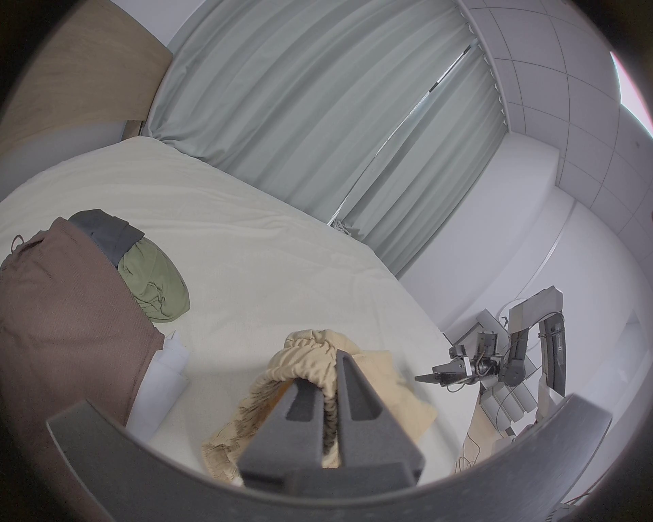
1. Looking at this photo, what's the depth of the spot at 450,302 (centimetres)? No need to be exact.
186 centimetres
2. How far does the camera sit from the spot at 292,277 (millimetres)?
490 millimetres
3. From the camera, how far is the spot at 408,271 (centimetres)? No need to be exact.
217 centimetres
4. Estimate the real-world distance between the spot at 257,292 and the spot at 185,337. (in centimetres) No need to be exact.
18 centimetres
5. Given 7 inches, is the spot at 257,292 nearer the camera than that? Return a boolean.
False
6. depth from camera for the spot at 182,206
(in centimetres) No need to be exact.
40 centimetres
